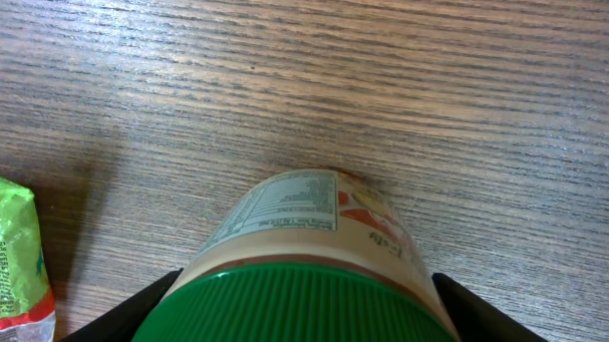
Find the distance between the spot at (21, 86) and the spot at (230, 52). Give it in m. Roughly is fine. Answer: 0.08 m
Find the distance between the spot at (479, 135) and the spot at (596, 14). Give it in m. Roughly is fine. Answer: 0.05 m
Find the distance between the spot at (394, 275) and the spot at (94, 167). Give it in m. Roughly is fine. Answer: 0.11 m
